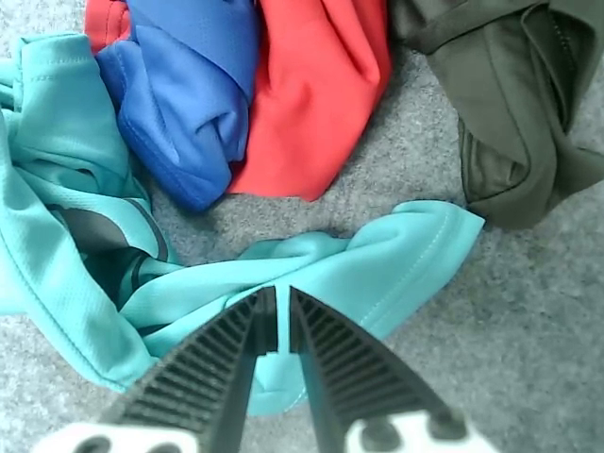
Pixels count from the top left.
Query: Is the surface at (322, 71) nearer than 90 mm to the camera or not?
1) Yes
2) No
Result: 2)
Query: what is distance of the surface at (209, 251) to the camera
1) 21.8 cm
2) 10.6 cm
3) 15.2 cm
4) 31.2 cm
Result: 1)
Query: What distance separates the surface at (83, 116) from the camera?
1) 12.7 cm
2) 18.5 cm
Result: 2)
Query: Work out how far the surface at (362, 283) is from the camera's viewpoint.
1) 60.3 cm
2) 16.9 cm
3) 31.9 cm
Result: 2)
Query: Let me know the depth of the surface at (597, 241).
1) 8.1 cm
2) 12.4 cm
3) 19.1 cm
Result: 3)
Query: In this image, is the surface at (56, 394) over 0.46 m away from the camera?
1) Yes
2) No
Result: 2)
